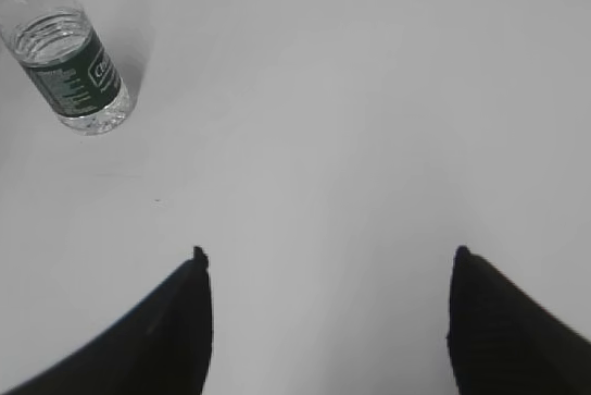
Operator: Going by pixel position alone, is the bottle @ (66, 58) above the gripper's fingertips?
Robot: Yes.
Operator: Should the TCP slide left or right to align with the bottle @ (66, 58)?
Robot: Hmm, left.
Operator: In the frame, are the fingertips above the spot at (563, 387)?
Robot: Yes.
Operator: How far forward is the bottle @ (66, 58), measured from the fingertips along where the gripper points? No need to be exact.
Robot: The bottle @ (66, 58): 30 cm.
